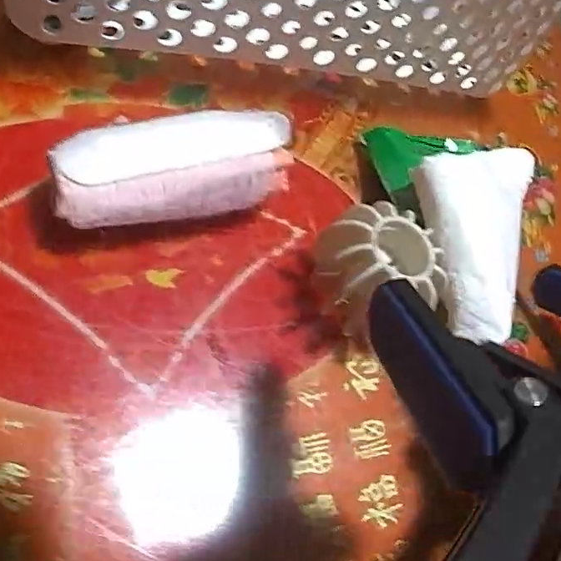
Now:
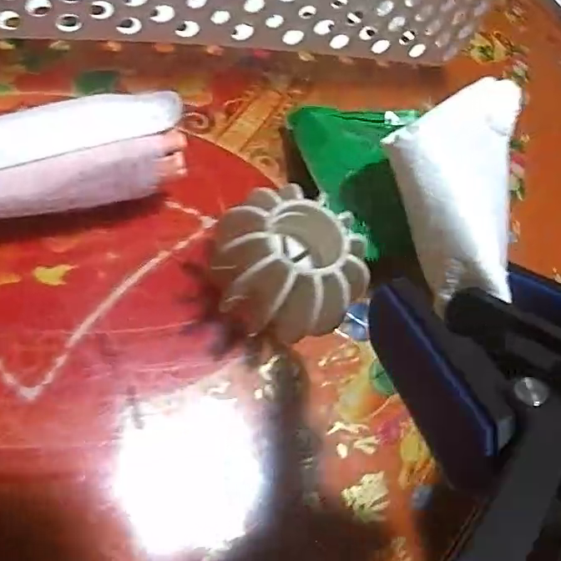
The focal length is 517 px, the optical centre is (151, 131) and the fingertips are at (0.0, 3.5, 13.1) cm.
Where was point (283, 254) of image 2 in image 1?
[385, 263]
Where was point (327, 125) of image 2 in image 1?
[400, 147]
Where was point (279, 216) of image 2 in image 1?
[379, 230]
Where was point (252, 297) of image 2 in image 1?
[352, 301]
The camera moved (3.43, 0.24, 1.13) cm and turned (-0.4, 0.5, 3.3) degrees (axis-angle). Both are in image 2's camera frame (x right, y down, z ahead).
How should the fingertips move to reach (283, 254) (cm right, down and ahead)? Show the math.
Same point in image 1: (385, 263)
Lens distortion: too large to triangulate
Estimated depth ≈ 12.1 cm
Right of the camera ≈ 3.2 cm
Down from the camera ≈ 3.0 cm
From the fingertips = (right, down, depth) - fingertips = (3.2, 3.0, 12.1) - (0.0, 3.5, 13.1) = (3.2, -0.5, -1.0) cm
Between the fingers? maybe
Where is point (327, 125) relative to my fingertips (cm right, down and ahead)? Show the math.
Same point in image 1: (400, 147)
Lens distortion: too large to triangulate
Estimated depth ≈ 17.9 cm
Right of the camera ≈ 6.4 cm
Down from the camera ≈ -0.2 cm
From the fingertips = (right, down, depth) - fingertips = (6.4, -0.2, 17.9) - (0.0, 3.5, 13.1) = (6.4, -3.7, 4.8) cm
Between the fingers? no
